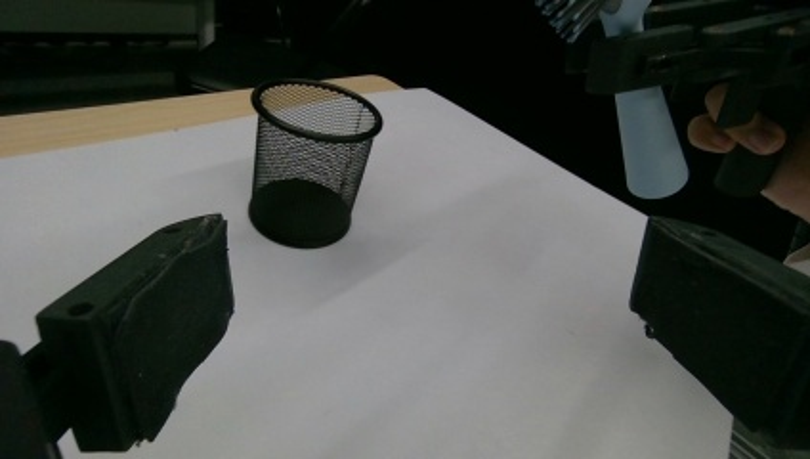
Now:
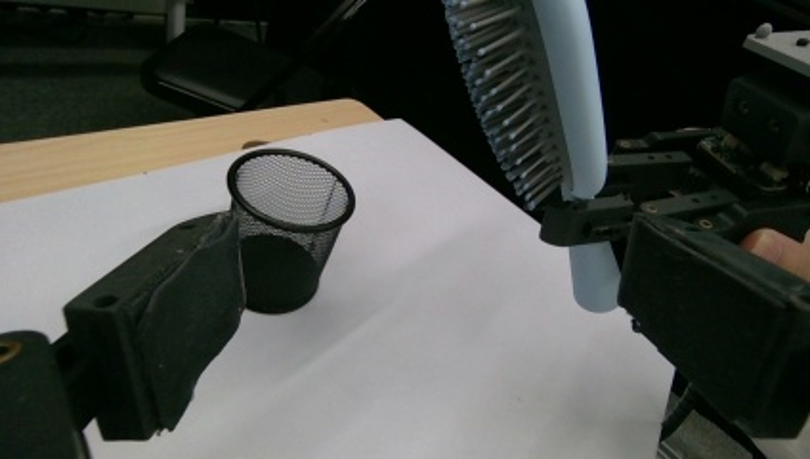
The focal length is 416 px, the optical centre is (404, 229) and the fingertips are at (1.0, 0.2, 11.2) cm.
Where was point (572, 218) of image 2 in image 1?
[622, 50]
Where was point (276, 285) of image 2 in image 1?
[305, 222]
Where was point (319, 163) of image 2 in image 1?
[345, 92]
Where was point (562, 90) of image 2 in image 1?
out of view
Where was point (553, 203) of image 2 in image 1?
[596, 38]
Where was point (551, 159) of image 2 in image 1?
out of view
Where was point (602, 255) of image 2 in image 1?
[658, 114]
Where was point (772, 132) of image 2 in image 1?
out of view
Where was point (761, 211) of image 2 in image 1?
out of view
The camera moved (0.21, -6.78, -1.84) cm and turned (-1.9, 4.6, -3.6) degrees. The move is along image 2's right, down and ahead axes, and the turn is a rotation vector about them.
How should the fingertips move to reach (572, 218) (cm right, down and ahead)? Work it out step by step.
Same point in image 1: (622, 50)
Lens distortion: small
With the camera's turn undone = (622, 50) rotated by (1.9, -4.6, 3.6) degrees = (595, 54)
Parallax in y = 54 - 218 = -164 px
Pixels from centre = 54 - 229 = -175 px
Depth = (focal length * move down - pixels from centre * move ahead) / parallax = (416 * (-6.78) - (-175) * (-1.84)) / (-164) = (-2820.48 - 322) / (-164) = -3142.48 / (-164) = 19.2 cm
Right of the camera = (x - centre x) * depth / focal length = (572 - 404) * 19.2 / 416 = 7.8 cm
Down from the camera = (y - centre y) * depth / focal length = (218 - 229) * 19.2 / 416 = -0.5 cm
Offset = (right, down, depth) - fingertips = (7.8, -0.5, 19.2) - (1.0, 0.2, 11.2) = (6.8, -0.7, 8.0) cm
Would closing now pinch that exact spot? no
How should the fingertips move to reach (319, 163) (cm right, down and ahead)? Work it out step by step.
Same point in image 1: (345, 92)
Lens distortion: small
With the camera's turn undone = (345, 92) rotated by (1.9, -4.6, 3.6) degrees = (319, 70)
Parallax in y = 70 - 163 = -93 px
Pixels from centre = 70 - 229 = -159 px
Depth = (focal length * move down - pixels from centre * move ahead) / parallax = (416 * (-6.78) - (-159) * (-1.84)) / (-93) = (-2820.48 - 292.56) / (-93) = -3113.04 / (-93) = 33.5 cm
Right of the camera = (x - centre x) * depth / focal length = (319 - 404) * 33.5 / 416 = -6.8 cm
Down from the camera = (y - centre y) * depth / focal length = (163 - 229) * 33.5 / 416 = -5.3 cm
Offset = (right, down, depth) - fingertips = (-6.8, -5.3, 33.5) - (1.0, 0.2, 11.2) = (-7.8, -5.5, 22.3) cm
Would closing now pinch that exact spot? no
